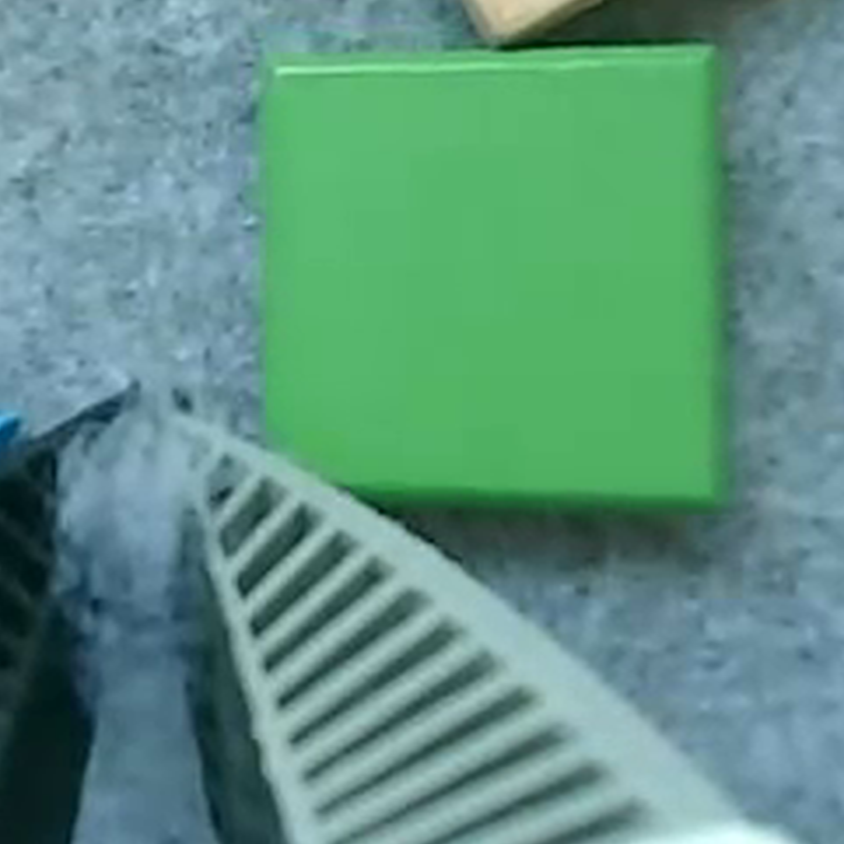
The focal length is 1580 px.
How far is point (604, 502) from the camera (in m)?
0.119
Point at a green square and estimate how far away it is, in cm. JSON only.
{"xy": [492, 278], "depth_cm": 12.0}
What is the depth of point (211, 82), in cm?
13.4
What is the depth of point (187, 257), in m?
0.134
